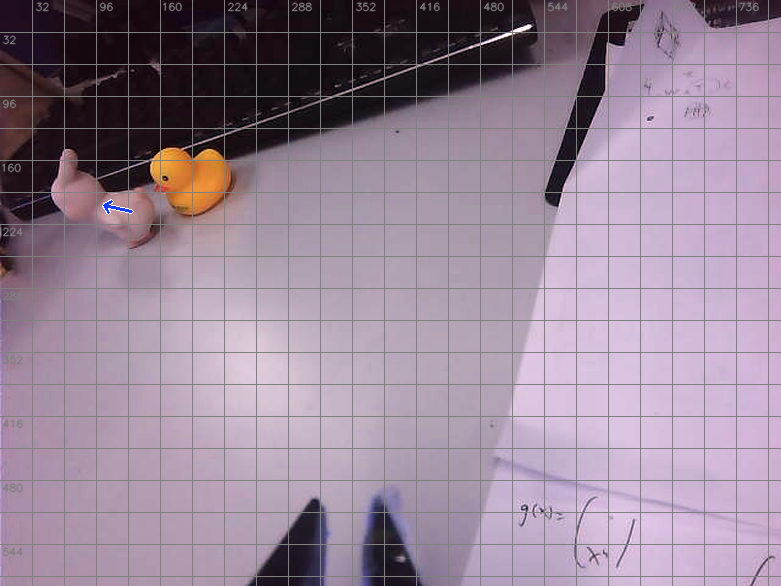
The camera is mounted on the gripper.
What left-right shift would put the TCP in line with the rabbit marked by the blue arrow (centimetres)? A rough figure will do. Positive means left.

+18

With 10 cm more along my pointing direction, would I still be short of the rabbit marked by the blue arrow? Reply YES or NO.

YES

